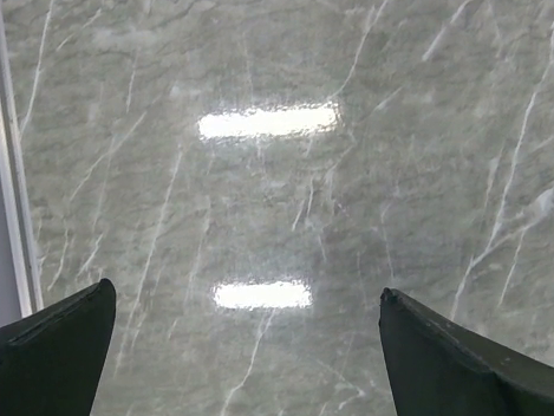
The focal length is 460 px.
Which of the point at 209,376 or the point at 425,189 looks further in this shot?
the point at 209,376

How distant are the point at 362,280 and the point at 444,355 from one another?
25.5cm

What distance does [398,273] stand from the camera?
34.4 cm

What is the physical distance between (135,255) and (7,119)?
0.148 m

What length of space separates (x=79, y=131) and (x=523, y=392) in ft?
1.174

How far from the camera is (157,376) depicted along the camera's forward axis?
0.372 metres

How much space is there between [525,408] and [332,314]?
0.292 metres

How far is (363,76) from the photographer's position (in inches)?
13.12

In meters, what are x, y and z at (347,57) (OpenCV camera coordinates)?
(0.049, -0.105, 0.333)

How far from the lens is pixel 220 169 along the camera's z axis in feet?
1.148

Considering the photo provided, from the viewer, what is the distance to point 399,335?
127 millimetres

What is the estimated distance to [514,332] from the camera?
339mm

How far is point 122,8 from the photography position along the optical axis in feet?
1.135

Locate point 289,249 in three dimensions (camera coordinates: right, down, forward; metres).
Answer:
(0.010, 0.032, 0.350)

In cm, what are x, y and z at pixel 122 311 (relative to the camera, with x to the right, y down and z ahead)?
(-12.7, 8.5, 36.9)

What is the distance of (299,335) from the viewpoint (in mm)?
356

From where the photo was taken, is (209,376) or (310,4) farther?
(209,376)

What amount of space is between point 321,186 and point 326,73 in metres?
0.079

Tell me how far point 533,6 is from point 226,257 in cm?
27.3

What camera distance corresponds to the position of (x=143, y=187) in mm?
357
